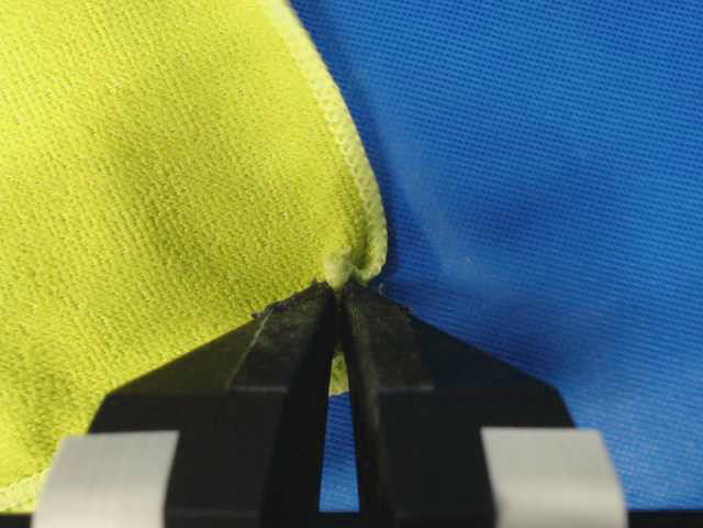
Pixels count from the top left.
depth of the point at (17, 88) ... 15.8 centimetres
depth of the point at (234, 36) ... 16.2 centimetres
depth of the point at (694, 133) ... 15.0 centimetres
